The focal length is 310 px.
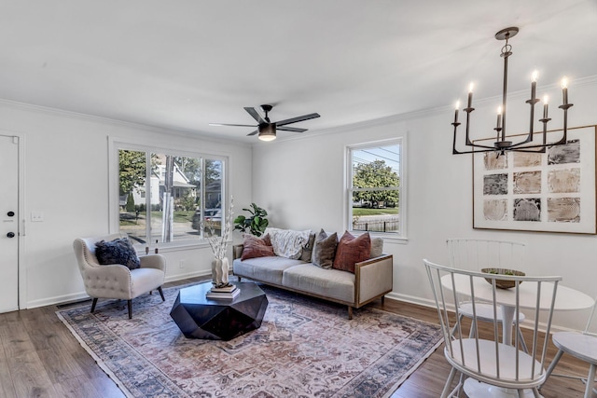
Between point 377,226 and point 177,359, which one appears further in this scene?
point 377,226

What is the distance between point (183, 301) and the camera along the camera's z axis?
287cm

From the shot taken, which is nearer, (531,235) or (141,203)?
(531,235)

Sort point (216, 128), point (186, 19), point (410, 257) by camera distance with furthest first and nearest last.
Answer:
point (216, 128), point (410, 257), point (186, 19)

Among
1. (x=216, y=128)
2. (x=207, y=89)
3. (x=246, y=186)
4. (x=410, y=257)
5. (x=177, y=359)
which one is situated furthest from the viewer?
(x=246, y=186)

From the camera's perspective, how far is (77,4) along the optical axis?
1.81 m

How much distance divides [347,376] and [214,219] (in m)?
3.91

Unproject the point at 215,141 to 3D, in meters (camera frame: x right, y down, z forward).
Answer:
(-1.45, -1.02, 5.51)

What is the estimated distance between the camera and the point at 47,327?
10.3 feet

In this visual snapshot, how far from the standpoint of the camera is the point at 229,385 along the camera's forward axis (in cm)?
216

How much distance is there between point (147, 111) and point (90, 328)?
252 centimetres

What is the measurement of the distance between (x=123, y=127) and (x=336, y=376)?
4182 millimetres

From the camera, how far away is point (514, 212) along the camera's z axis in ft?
10.8

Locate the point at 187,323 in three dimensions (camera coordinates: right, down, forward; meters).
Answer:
(-1.00, 1.13, 2.83)

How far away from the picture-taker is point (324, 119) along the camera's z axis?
14.1 feet

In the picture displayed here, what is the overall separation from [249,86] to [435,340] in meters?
2.95

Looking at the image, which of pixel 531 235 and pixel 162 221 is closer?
pixel 531 235

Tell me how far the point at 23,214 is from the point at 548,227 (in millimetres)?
5740

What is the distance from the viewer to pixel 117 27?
2049mm

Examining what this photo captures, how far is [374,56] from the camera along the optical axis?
8.07 ft

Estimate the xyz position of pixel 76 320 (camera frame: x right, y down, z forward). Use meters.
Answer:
(-2.35, 1.29, 3.32)

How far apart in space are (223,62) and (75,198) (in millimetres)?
2907

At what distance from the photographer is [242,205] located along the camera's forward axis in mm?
5918
